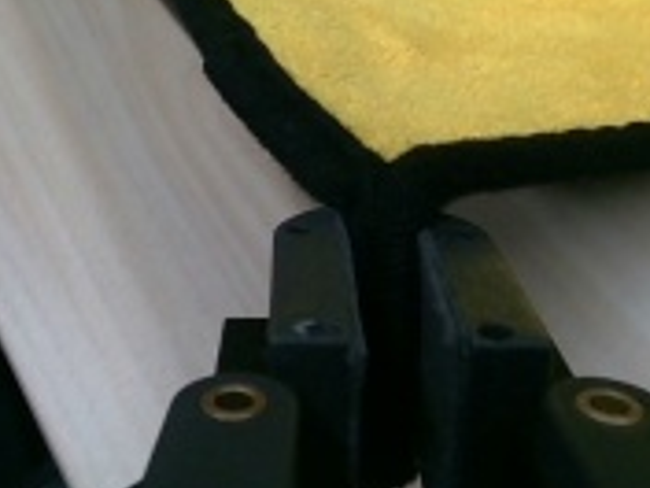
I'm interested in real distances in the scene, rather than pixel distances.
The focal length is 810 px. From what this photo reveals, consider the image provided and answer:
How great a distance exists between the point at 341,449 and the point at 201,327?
0.092 meters

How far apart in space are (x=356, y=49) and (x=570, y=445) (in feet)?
0.474

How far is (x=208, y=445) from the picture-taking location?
64mm

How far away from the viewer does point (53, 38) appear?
0.678 feet

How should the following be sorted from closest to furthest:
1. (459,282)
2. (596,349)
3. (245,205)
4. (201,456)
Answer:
(201,456) → (459,282) → (596,349) → (245,205)

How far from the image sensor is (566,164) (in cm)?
16.5

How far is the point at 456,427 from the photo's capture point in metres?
0.075

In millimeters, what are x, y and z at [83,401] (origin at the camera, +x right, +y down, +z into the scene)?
(-48, 31, 158)

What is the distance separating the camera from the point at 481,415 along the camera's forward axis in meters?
0.074

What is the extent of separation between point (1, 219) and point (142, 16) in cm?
6.6

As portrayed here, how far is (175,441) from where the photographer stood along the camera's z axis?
0.065 metres

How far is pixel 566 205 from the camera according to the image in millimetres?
173

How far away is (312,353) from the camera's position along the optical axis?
0.075m

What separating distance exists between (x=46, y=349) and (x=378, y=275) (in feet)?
0.295

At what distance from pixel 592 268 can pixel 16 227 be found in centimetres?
12.5

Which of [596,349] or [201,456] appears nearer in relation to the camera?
[201,456]

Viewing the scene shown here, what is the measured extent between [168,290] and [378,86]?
0.068 metres

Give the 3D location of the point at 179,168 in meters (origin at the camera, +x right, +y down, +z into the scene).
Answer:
(-0.034, -0.018, 0.184)

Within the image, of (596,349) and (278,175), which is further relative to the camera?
(278,175)

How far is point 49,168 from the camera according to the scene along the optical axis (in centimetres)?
18.6

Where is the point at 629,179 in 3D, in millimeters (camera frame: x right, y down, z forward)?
(65, -14, 175)

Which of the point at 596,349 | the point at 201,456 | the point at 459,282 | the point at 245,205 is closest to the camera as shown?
the point at 201,456

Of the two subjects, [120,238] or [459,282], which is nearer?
[459,282]
